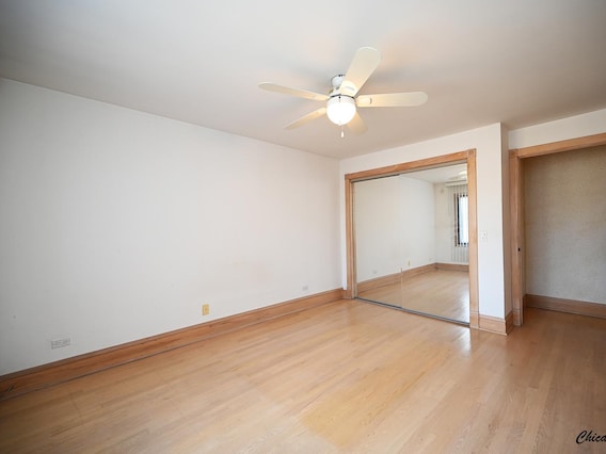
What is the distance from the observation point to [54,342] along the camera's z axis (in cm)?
246

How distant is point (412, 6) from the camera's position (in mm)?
1443

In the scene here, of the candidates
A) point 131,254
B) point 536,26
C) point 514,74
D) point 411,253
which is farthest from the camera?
point 411,253

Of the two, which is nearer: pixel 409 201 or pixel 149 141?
pixel 149 141

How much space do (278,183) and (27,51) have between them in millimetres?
2651

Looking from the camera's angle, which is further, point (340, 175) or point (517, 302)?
point (340, 175)

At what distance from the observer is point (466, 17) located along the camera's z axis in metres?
1.51

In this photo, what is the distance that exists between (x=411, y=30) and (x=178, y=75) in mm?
1689

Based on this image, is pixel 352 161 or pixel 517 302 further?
pixel 352 161

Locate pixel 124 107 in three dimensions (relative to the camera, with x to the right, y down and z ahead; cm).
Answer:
(-174, -117, 281)

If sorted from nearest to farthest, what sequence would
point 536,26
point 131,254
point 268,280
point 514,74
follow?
1. point 536,26
2. point 514,74
3. point 131,254
4. point 268,280

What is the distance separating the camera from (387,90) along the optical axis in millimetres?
2324

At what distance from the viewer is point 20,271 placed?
2.35 m

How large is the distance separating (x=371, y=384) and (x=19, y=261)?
3003mm

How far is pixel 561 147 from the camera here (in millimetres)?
3016

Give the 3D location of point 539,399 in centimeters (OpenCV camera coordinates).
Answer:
(171, 124, 191)

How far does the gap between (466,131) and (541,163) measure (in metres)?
1.68

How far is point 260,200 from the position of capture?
386 cm

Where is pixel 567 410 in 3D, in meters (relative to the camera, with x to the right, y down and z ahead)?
(1.78, 1.24, 1.77)

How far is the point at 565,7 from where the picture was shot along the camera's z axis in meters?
1.44

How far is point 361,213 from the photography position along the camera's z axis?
4892 mm

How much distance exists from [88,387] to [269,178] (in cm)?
286

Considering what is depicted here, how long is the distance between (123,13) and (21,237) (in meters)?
1.96
